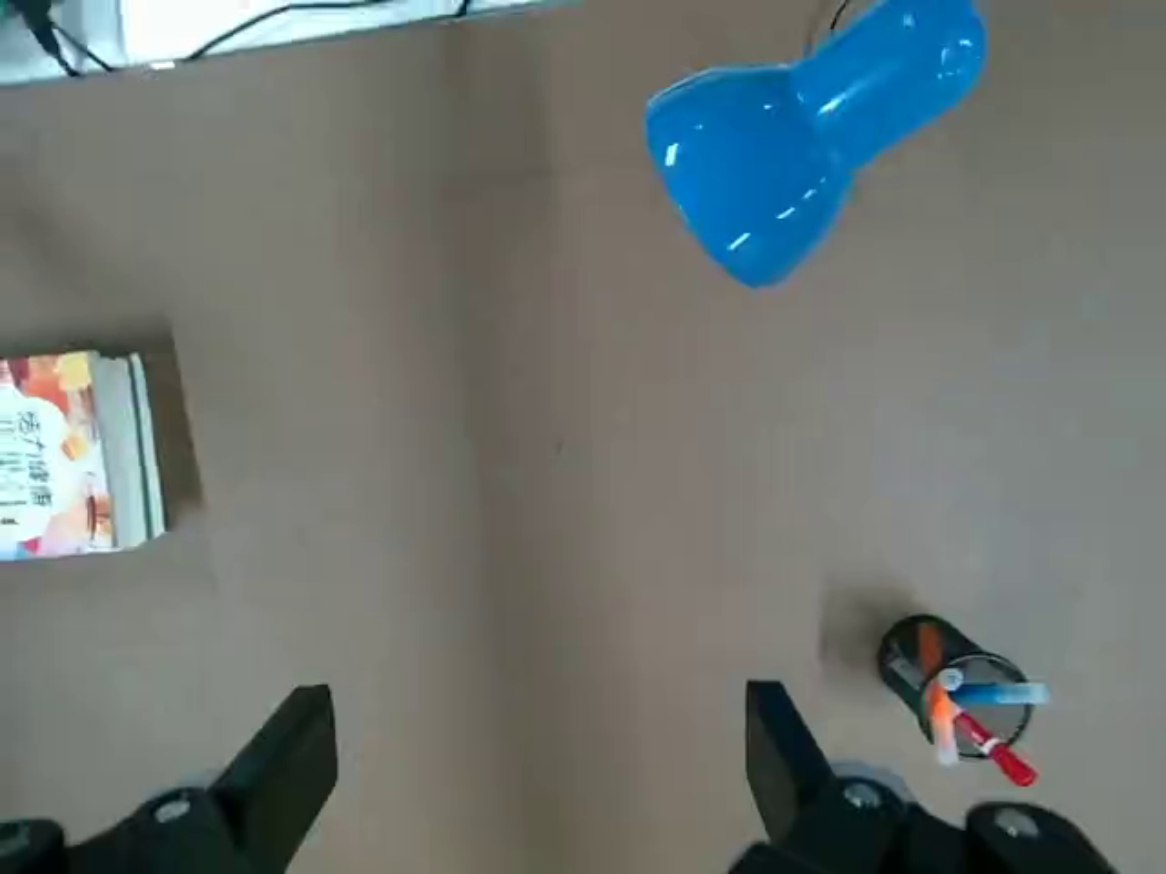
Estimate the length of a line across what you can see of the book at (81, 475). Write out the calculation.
Actual size ≈ 17.4 cm
Opposite edges: (81, 352), (81, 554)
Size in pixels = 554 − 352 = 202 px
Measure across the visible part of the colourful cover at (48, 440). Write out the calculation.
Actual size ≈ 17.2 cm
Opposite edges: (42, 355), (57, 555)
Size in pixels = √((57 − 42)² + (555 − 355)²) = 201 px
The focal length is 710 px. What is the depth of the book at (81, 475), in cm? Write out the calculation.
Depth = focal length × actual size ÷ size in pixels = 710 × 17.4 ÷ 202 = 61.2 cm
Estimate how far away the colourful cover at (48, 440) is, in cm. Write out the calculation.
Depth = focal length × actual size ÷ size in pixels = 710 × 17.2 ÷ 201 = 60.8 cm
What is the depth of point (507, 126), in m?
0.608
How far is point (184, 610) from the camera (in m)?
0.667
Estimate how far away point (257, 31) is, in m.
0.612
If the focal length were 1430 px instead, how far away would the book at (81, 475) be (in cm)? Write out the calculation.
Depth = focal length × actual size ÷ size in pixels = 1430 × 17.4 ÷ 202 = 123.2 cm
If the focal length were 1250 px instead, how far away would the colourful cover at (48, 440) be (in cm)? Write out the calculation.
Depth = focal length × actual size ÷ size in pixels = 1250 × 17.2 ÷ 201 = 107.0 cm
